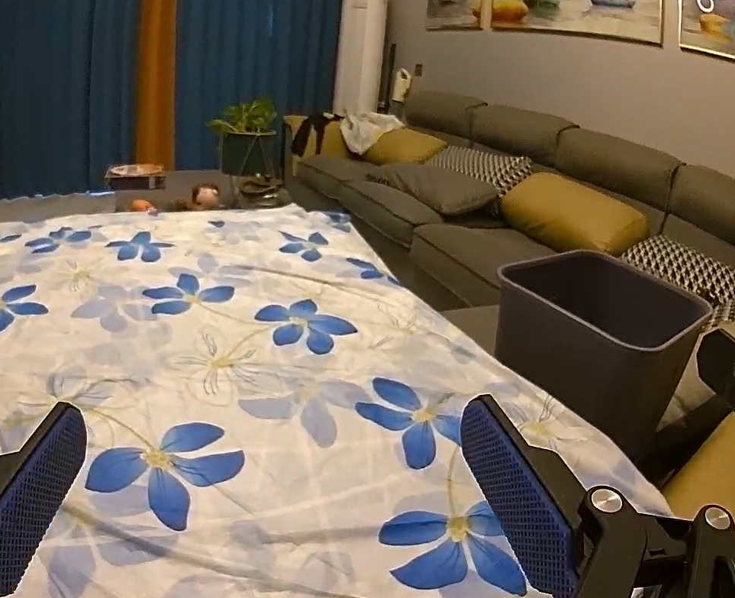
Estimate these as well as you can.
pixel (256, 83) depth:
3.16 m
pixel (7, 554) depth:
0.06 m
pixel (539, 185) z-depth:
1.95 m
